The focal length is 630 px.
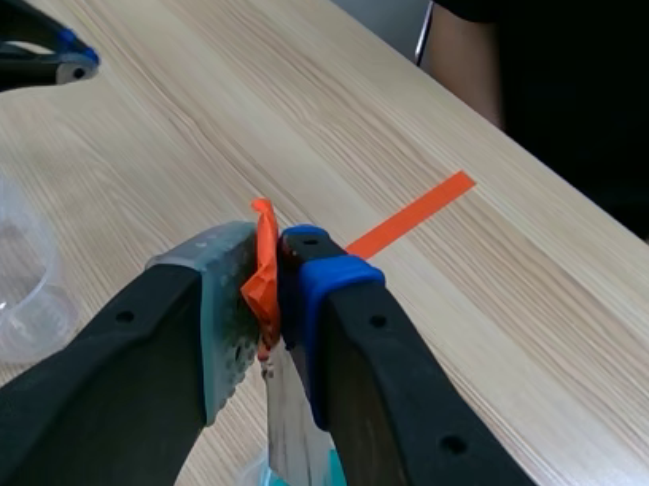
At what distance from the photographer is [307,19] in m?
0.676

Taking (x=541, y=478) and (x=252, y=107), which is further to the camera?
(x=252, y=107)

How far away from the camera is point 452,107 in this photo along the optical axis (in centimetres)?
60.4

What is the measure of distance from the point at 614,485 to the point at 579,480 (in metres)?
0.023

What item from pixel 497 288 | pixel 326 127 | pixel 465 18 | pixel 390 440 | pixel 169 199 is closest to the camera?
pixel 390 440

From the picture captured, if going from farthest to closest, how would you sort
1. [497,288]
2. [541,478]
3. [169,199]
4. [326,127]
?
[326,127] → [169,199] → [497,288] → [541,478]

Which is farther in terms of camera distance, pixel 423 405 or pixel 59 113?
pixel 59 113

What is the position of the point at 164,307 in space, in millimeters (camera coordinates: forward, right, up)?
(91, -23, -9)

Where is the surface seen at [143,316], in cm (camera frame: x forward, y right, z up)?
(8.9, -2.6, -1.0)

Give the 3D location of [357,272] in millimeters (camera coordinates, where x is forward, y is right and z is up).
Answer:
(103, 5, -5)

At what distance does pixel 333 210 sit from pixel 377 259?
0.061 metres

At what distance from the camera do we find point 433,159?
56.8 cm

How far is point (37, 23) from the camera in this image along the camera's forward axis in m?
0.424

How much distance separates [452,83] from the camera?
29.29 inches

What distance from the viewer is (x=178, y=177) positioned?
560 mm

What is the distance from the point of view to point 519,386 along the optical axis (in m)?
0.452

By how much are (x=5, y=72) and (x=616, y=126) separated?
1.753ft

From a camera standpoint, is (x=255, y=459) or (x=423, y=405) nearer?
(x=423, y=405)

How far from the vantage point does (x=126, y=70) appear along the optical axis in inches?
24.99

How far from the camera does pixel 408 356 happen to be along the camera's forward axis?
8.1 centimetres

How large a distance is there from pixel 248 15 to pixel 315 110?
164 millimetres

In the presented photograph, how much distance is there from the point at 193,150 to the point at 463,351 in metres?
0.302

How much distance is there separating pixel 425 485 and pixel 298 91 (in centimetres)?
58.4
